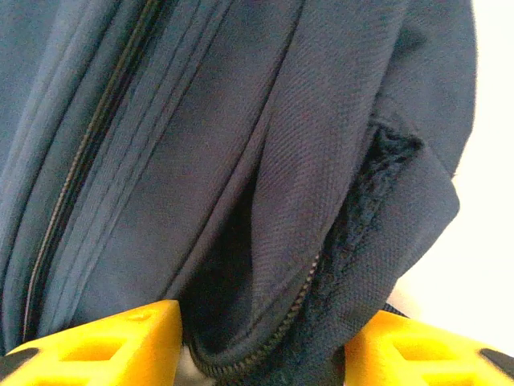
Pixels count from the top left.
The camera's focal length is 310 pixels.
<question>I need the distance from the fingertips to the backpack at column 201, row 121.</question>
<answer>5.8 centimeters away.</answer>
